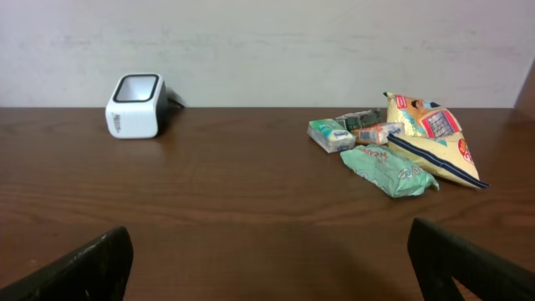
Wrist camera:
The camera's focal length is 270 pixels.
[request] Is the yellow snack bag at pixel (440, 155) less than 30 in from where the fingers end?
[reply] Yep.
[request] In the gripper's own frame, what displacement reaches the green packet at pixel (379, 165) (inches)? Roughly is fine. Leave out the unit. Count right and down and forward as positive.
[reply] (6, 4, 10)
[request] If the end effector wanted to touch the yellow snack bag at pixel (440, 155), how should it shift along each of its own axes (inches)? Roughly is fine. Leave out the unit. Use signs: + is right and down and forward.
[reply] (9, 3, 10)
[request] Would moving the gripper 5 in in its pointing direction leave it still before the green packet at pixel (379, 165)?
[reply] Yep.
